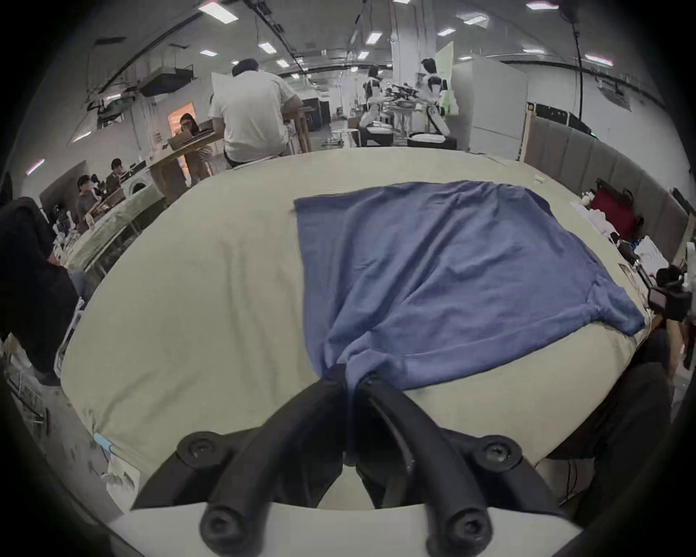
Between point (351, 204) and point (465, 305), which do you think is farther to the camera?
point (351, 204)

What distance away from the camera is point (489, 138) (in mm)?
2166

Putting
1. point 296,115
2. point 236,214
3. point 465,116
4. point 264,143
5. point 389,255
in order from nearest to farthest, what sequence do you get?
point 389,255
point 236,214
point 264,143
point 296,115
point 465,116

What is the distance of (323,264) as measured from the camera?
10.61 inches

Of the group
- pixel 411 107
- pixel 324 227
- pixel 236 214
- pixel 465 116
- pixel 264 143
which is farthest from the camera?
pixel 411 107

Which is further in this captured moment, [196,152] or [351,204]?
[196,152]

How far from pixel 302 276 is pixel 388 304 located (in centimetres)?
12.0

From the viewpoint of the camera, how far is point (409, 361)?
0.149 metres

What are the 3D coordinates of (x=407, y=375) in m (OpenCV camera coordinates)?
(0.044, 0.073, 0.142)

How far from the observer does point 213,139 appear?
125.4cm

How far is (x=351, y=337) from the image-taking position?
187 mm

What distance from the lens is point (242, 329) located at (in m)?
0.214

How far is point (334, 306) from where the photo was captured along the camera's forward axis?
0.215m

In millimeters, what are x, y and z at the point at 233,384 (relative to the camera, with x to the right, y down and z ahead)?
(-115, 105, 168)

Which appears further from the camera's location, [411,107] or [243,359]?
[411,107]

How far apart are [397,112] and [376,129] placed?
0.562 metres

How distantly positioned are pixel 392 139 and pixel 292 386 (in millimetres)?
3893

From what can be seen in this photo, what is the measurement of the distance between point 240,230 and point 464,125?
3608 mm

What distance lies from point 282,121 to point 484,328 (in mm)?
1497

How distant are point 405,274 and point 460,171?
0.590m

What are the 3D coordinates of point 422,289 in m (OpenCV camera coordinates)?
(0.079, 0.011, 0.211)

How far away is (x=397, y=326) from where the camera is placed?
7.23 inches

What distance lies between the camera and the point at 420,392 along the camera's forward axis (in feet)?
0.450
